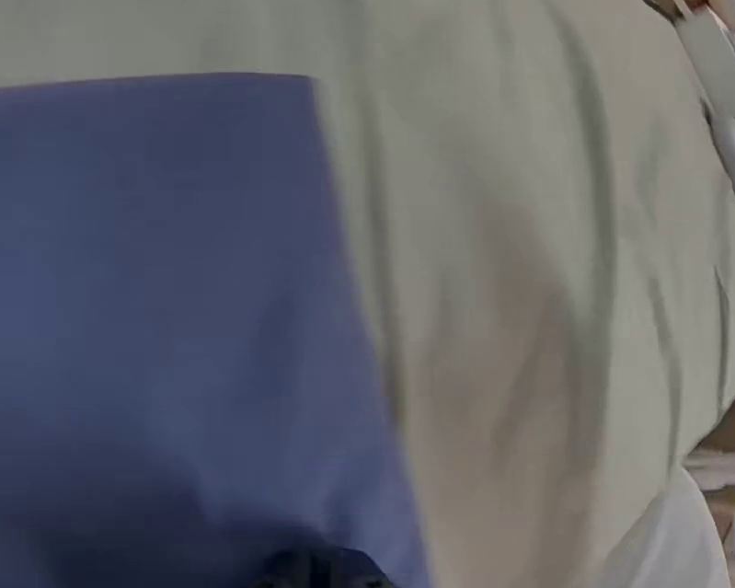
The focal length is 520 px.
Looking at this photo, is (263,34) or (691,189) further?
(691,189)

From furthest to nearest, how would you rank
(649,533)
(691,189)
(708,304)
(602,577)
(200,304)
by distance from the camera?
(691,189) → (708,304) → (649,533) → (602,577) → (200,304)

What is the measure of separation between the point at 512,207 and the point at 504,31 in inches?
4.69

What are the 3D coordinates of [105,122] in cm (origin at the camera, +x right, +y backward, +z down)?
(-6.6, -11.8, -4.5)

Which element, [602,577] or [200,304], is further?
[602,577]

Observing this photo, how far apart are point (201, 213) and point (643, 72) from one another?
0.436 metres

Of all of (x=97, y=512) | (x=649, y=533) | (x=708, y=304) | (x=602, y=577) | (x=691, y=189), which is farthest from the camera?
(x=691, y=189)

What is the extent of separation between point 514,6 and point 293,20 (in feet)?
0.570

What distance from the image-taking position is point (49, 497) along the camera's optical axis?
0.089 m

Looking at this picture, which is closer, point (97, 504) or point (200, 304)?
point (97, 504)

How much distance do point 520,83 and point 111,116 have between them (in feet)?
0.674

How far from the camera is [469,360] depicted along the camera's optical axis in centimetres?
17.6

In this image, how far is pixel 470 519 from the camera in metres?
0.159

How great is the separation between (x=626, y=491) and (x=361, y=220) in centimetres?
18.2

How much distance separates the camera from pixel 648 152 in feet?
1.116

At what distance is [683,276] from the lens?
315mm

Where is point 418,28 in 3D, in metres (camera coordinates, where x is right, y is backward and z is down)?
(0.024, -0.216, -0.119)

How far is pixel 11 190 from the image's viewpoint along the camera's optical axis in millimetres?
100

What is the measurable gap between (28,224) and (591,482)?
8.74 inches

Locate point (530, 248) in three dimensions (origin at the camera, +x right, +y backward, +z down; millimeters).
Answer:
(68, -213, -19)

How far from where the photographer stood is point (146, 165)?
12.2 centimetres

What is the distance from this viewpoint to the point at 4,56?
0.113 m

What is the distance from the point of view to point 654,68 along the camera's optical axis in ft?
1.432
